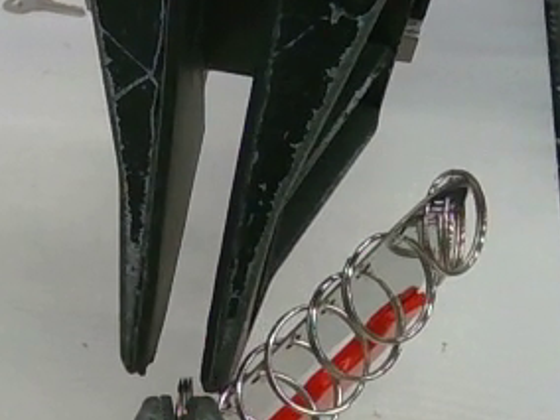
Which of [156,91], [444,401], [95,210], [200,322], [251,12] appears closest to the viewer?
[156,91]

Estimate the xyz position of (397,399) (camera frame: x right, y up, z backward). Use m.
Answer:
(0.040, -0.064, -0.261)

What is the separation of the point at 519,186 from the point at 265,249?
230 millimetres

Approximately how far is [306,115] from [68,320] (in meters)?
0.181

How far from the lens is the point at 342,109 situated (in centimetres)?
15.3

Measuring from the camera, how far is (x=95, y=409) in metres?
0.254

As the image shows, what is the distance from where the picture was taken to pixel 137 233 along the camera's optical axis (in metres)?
0.142

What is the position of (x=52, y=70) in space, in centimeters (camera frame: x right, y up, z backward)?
(-12.1, 7.4, -41.1)

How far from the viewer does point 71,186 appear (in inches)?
13.43

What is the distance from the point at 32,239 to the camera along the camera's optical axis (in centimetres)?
31.5

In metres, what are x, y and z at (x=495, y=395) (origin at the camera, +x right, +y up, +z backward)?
(0.073, -0.063, -0.264)

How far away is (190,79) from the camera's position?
14.9 cm

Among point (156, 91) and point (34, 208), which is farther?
point (34, 208)

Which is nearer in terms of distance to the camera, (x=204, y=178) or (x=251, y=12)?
(x=251, y=12)

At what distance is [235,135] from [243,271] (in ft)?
0.766

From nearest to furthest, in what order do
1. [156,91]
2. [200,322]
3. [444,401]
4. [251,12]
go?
[156,91] → [251,12] → [444,401] → [200,322]

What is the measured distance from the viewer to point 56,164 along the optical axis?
1.155ft

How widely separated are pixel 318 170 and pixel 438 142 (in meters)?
0.202

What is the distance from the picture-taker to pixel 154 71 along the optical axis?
13.4 cm

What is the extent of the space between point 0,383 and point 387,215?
0.554 ft

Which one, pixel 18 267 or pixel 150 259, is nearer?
pixel 150 259

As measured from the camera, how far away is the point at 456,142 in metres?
0.367

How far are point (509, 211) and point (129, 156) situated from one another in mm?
229
